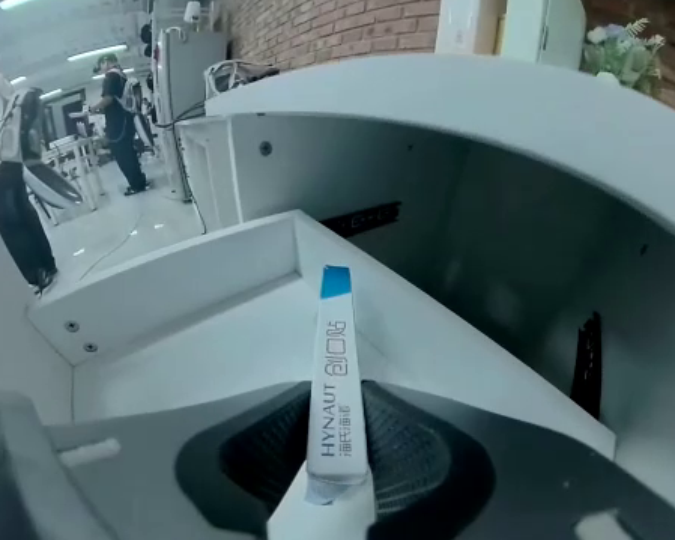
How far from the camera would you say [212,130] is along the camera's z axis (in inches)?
22.12

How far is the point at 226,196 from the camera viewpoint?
710 mm

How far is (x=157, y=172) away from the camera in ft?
9.41

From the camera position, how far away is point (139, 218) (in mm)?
1682

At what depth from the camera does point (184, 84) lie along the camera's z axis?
134.3 cm

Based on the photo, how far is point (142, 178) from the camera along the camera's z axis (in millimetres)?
2375

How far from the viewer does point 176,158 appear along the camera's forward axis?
5.551ft

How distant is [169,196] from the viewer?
2085mm

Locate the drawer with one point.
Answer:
(190, 324)
